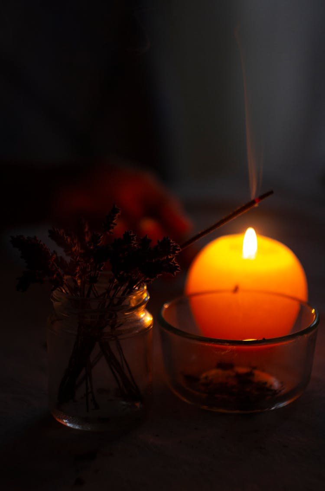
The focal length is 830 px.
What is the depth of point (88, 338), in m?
0.537
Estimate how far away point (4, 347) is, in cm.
65.4
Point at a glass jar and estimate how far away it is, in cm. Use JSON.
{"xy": [99, 360], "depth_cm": 54.5}
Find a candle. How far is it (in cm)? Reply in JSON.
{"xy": [241, 276], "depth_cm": 63.7}
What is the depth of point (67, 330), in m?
0.548
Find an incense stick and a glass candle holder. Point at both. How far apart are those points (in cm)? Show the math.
Incense stick: at (225, 219), depth ≈ 54.3 cm
Glass candle holder: at (237, 359), depth ≈ 54.9 cm
Gap in the image plane ≈ 9.3 cm
Depth gap = 54.9 − 54.3 = 0.6 cm
Distance = √(gap in the image plane² + depth gap²) = √(9.3² + 0.6²) = 9.3 cm
